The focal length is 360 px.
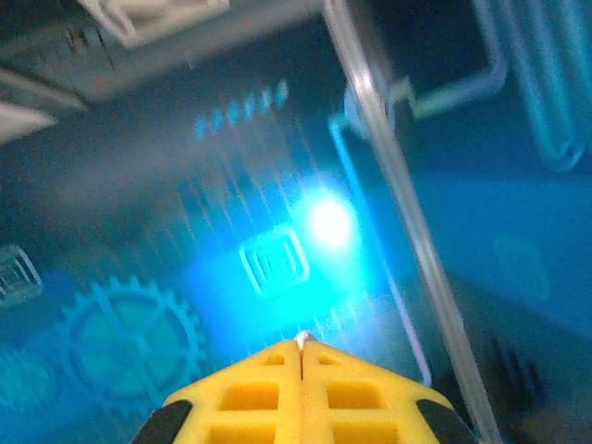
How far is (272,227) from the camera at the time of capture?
0.69 meters

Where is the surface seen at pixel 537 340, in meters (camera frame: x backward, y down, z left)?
(-0.488, 0.157, -0.328)

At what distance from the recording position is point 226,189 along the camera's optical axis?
2.203ft

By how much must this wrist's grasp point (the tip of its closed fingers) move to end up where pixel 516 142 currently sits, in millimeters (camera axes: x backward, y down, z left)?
(-276, -120, -224)

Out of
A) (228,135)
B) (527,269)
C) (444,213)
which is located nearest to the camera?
(527,269)

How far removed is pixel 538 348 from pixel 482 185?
0.24 meters

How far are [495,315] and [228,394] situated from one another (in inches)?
24.02

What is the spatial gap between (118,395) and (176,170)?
0.46 m

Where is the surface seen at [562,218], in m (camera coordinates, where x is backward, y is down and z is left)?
(-0.353, -0.007, -0.261)

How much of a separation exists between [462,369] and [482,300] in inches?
9.77

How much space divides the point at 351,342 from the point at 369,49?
55.5cm

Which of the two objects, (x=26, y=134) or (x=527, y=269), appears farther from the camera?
(x=26, y=134)

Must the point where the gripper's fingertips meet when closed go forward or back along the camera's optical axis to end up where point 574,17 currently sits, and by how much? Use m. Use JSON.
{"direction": "forward", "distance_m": 0.169}

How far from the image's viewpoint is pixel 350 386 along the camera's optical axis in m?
0.07

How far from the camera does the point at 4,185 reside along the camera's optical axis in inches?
24.61

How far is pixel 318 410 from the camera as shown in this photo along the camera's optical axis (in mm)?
60

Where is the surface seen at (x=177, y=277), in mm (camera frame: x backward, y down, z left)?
(-687, 97, 229)

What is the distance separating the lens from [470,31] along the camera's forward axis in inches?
14.34

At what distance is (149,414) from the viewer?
2.367ft

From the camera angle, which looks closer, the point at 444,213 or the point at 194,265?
the point at 444,213

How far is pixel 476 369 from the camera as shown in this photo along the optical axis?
2.440ft

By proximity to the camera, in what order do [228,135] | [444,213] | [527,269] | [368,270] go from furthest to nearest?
[368,270] → [228,135] → [444,213] → [527,269]

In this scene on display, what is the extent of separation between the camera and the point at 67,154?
0.63 meters

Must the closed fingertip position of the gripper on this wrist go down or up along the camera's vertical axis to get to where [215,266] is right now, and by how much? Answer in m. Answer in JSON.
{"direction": "down", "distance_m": 0.044}

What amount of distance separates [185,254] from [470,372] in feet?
2.06

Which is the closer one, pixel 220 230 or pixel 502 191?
pixel 502 191

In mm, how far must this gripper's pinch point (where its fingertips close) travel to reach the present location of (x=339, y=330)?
676
